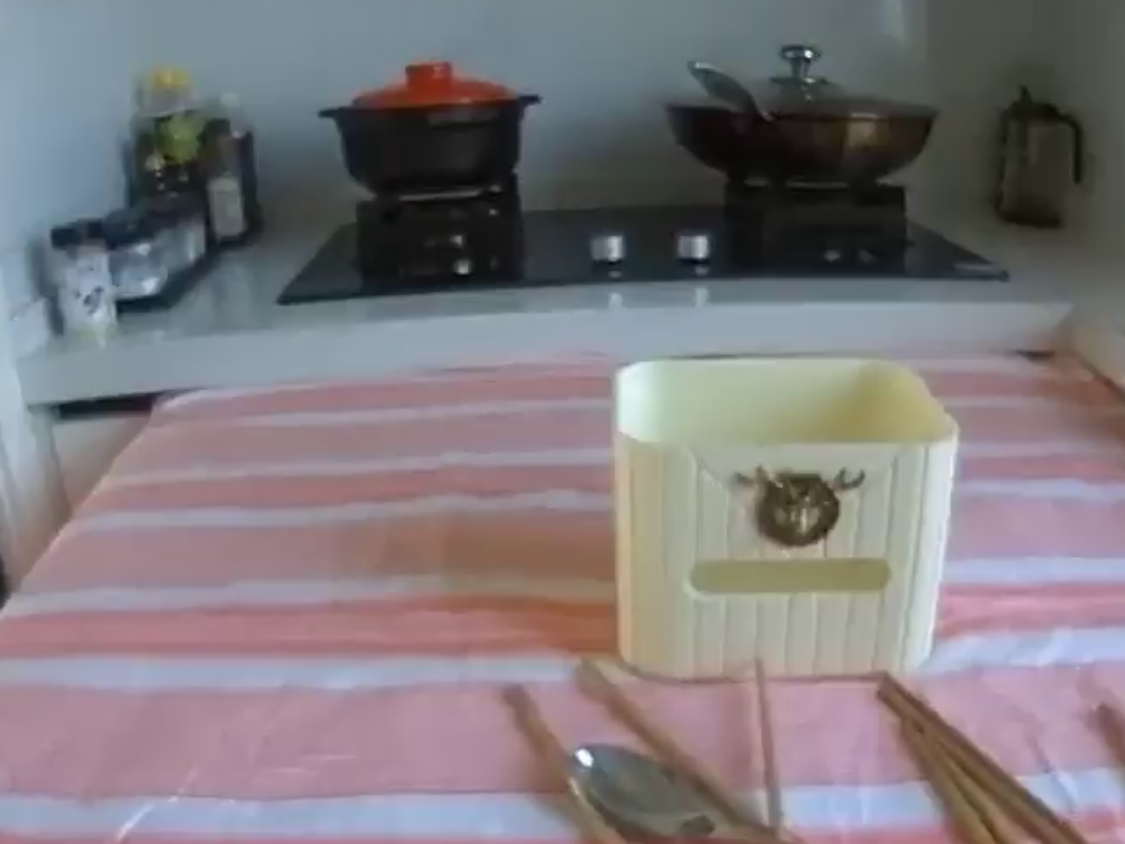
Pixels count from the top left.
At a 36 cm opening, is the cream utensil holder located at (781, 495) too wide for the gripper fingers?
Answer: No.
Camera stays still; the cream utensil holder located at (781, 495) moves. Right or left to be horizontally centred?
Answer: Left.
